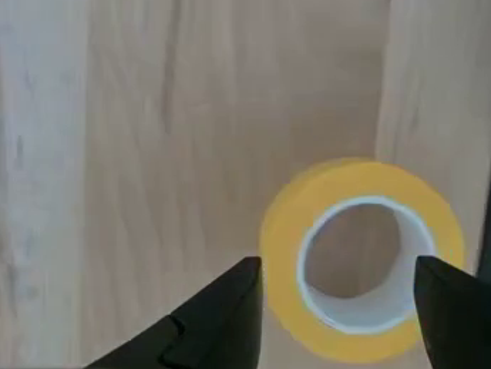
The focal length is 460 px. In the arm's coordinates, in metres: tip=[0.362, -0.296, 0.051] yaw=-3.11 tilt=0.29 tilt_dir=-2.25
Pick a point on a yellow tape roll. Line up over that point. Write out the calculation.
Yellow tape roll: at (362, 261)
Spot straight below the gripper: (311, 245)
Offset right in the picture ≈ 0.024 m
Offset up in the picture ≈ -0.013 m
Picture right, in the arm's axes = (cos(yaw), sin(yaw)) = (cos(-3.11), sin(-3.11)) = (-1.000, -0.032)
Picture up, in the arm's axes = (-sin(yaw), cos(yaw)) = (0.032, -1.000)
Move = offset right × picture right + offset up × picture up = 0.024 × (-1.000, -0.032) + (-0.013) × (0.032, -1.000) = (-0.024, 0.012) m
New position = tip + move = (0.362, -0.296) + (-0.024, 0.012) = (0.338, -0.284) m
Distance to move = √((-0.024)² + 0.012²) = 0.027 m
Already lined up (within 0.02 m)? 0.027 ≥ 0.02, so no
